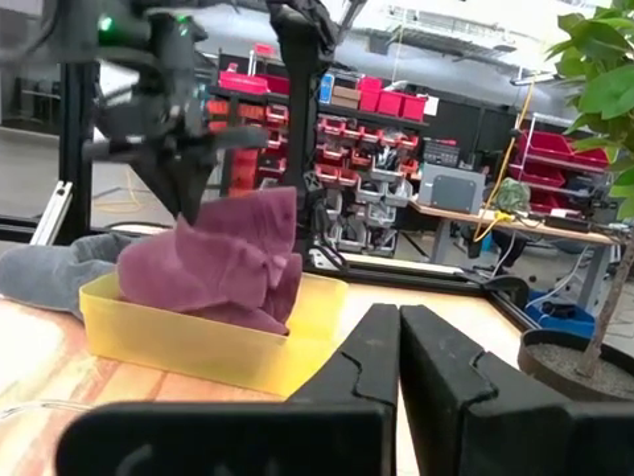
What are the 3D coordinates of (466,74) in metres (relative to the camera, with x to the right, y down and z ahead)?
(1.716, -1.865, 4.740)

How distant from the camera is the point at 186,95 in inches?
16.74

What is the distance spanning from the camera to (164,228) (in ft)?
2.807

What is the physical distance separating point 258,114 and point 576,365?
2425 mm

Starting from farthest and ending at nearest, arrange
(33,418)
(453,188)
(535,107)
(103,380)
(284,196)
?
1. (535,107)
2. (453,188)
3. (284,196)
4. (103,380)
5. (33,418)

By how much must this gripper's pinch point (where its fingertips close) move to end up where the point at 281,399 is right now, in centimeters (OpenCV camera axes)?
(-5.4, 13.9, 31.2)

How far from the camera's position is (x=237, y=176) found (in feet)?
8.644

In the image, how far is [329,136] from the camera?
2321mm

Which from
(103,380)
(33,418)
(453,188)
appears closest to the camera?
(33,418)

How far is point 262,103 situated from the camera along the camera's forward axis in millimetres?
2575

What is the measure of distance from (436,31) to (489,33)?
0.574m

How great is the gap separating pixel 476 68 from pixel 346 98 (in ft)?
10.400

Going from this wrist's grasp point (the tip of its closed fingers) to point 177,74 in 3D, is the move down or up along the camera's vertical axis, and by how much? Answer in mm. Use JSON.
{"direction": "up", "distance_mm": 175}

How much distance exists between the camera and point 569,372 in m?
0.374

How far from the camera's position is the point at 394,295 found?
2.422 ft

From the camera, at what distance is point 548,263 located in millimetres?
3626

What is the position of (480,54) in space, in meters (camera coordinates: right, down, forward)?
(1.830, -2.051, 4.630)

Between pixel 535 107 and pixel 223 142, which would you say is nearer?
pixel 223 142

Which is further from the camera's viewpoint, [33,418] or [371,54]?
[371,54]

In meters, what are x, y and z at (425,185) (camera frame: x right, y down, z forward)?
(0.618, -0.294, 2.369)

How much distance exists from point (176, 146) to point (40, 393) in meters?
0.250

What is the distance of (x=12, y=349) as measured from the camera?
1.451 ft

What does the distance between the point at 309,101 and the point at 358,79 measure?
177.2 cm

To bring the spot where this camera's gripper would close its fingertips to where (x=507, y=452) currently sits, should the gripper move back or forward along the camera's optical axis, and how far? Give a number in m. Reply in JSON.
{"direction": "back", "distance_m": 0.064}

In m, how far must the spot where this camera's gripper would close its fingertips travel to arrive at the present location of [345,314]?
0.535

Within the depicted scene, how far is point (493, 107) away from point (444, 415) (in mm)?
5210
